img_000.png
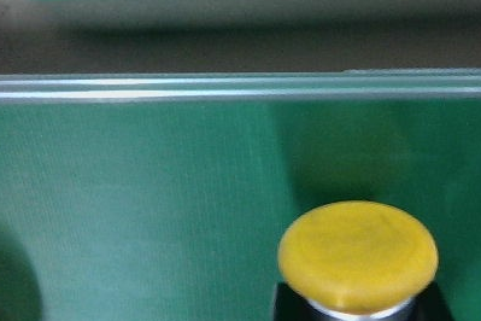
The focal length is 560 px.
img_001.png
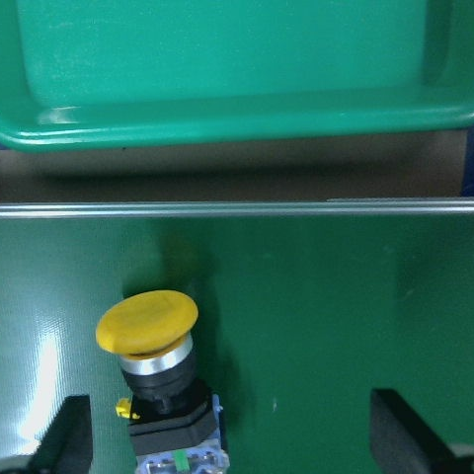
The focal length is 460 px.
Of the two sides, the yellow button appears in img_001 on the left.
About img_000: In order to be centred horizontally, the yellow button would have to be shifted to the left.
